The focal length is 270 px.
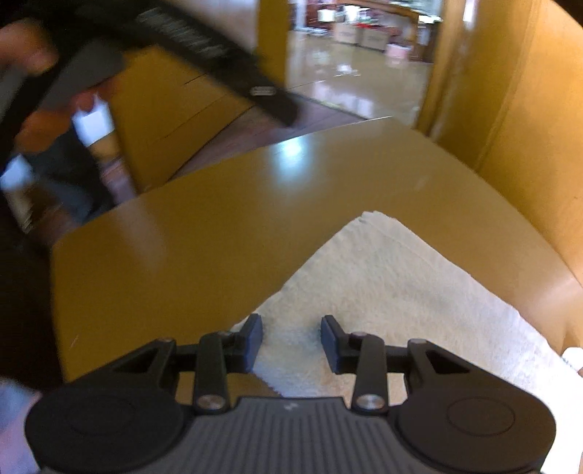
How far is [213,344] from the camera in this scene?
9.3cm

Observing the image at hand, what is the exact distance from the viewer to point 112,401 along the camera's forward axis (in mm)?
46

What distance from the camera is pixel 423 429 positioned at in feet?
0.140

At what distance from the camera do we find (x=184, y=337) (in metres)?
0.198

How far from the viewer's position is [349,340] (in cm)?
10.3

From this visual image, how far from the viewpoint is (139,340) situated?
7.62 inches
